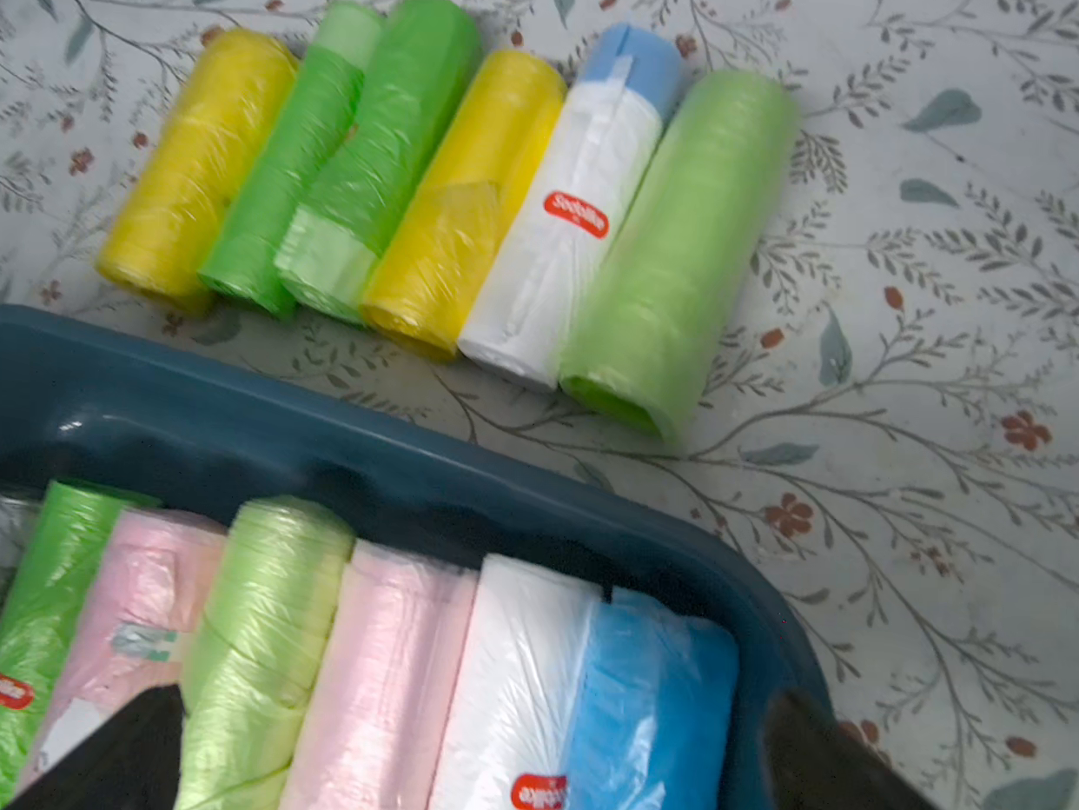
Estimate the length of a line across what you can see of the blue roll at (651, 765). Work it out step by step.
Real span ≈ 4.5 cm
Endpoints: (565, 752), (720, 777)
Span in pixels = sqrt((720 - 565)^2 + (777 - 752)^2) = 157 px
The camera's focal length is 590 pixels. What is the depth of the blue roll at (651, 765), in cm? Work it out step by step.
Depth = focal length * real span / span in pixels = 590 * 4.5 / 157 = 16.9 cm
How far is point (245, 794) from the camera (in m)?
0.19
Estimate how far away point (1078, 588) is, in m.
0.20
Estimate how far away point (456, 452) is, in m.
0.18
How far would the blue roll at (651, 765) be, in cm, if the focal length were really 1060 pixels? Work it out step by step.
Depth = focal length * real span / span in pixels = 1060 * 4.5 / 157 = 30.4 cm
